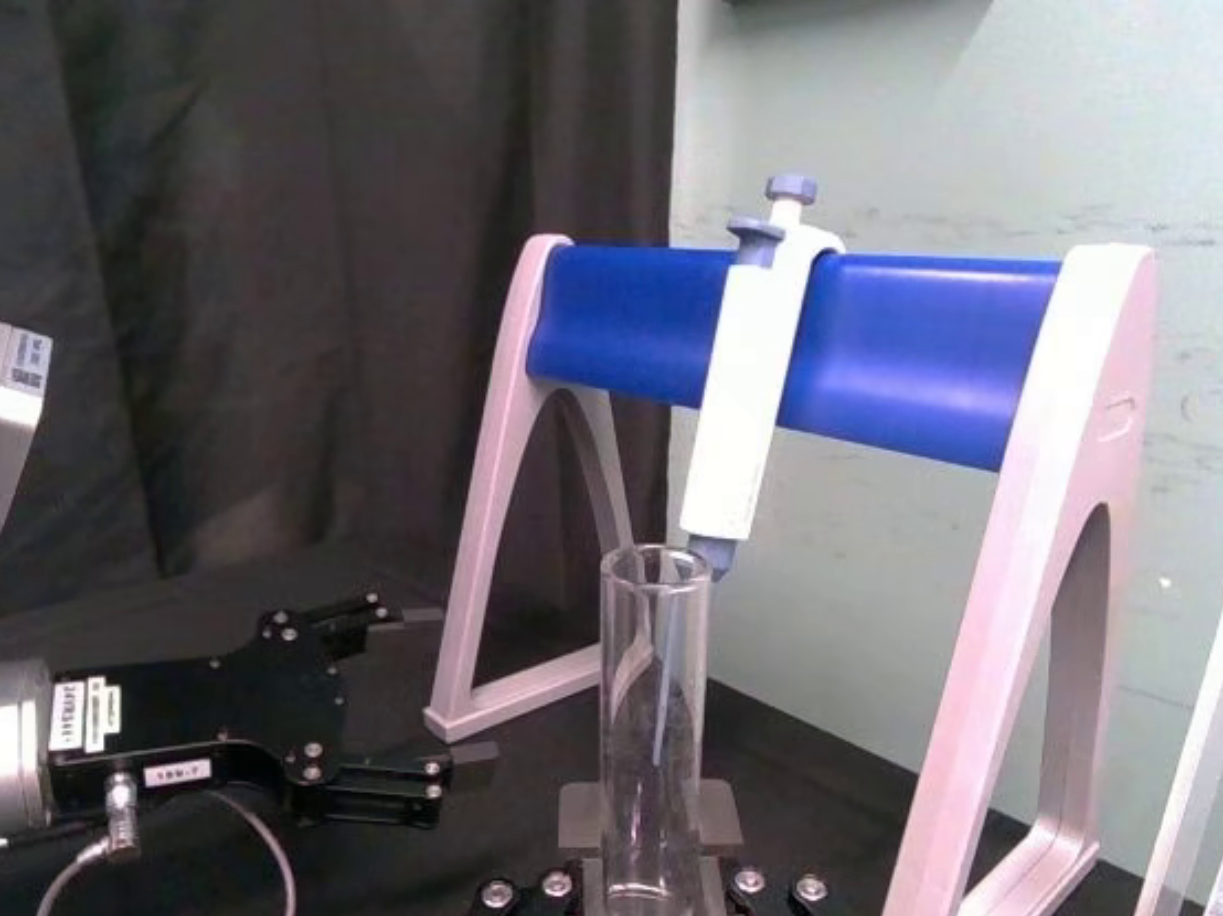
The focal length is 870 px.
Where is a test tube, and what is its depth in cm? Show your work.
Location: (647, 696)
Edge pixels: (601, 765), (698, 765)
Size in pixels = 698 - 601 = 97 px
Physical size ≈ 1.6 cm
Depth = focal length * physical size / size in pixels = 870 * 1.6 / 97 = 14.4 cm
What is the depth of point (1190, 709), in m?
0.632
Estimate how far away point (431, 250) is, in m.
0.754
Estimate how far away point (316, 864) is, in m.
0.403
